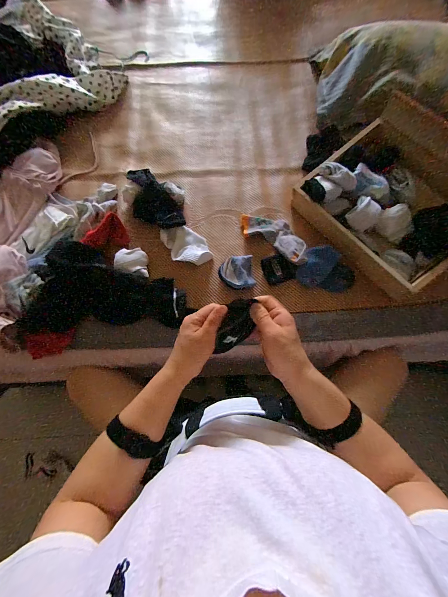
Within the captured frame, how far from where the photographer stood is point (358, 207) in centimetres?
57.9

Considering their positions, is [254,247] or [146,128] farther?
[146,128]

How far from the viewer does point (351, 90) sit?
722 mm

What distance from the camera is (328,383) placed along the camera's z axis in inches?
13.01

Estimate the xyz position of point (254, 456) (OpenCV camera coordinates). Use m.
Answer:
(0.033, 0.169, 0.267)

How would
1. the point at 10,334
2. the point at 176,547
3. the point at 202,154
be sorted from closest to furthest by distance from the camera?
the point at 176,547, the point at 10,334, the point at 202,154

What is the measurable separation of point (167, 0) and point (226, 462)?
157.6 cm

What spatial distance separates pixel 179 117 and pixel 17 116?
442 millimetres

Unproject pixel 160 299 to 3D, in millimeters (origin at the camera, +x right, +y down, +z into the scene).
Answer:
(-156, 2, 616)

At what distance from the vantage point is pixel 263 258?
0.611 metres

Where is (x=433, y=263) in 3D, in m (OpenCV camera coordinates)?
(0.445, -0.075, 0.529)

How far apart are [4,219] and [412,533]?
92.5 centimetres

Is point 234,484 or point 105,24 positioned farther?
point 105,24

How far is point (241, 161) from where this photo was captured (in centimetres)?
74.3

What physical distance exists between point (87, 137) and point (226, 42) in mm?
656

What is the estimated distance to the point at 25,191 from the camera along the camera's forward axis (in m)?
0.659

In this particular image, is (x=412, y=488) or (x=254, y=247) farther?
(x=254, y=247)

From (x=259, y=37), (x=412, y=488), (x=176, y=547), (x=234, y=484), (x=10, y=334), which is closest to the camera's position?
(x=176, y=547)

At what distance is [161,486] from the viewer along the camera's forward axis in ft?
0.803

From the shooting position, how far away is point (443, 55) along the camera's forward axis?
698 millimetres

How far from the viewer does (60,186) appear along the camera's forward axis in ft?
2.262

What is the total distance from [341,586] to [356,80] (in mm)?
1046

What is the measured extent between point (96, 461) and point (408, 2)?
173.8 cm
